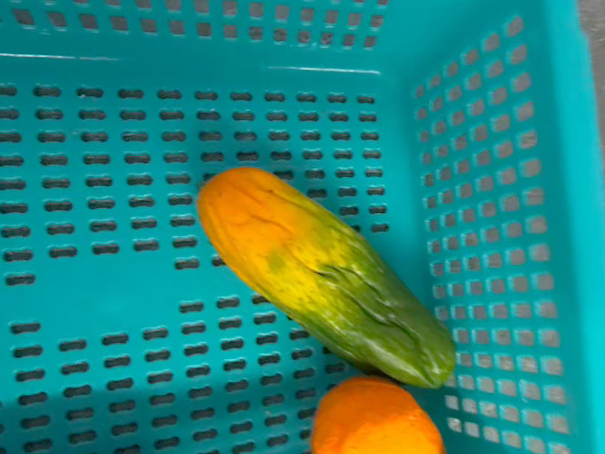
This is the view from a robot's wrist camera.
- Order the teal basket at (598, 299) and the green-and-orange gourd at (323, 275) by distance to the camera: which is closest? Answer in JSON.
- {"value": "teal basket"}
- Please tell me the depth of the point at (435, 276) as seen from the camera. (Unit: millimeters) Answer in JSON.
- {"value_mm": 245}
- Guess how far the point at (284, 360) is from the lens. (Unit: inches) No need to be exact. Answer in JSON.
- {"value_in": 10}
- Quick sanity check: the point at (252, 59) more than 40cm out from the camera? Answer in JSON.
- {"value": false}
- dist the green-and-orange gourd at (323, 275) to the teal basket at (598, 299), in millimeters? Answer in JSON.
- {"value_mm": 108}
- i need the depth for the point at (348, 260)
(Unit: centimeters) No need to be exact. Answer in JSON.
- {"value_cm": 21}
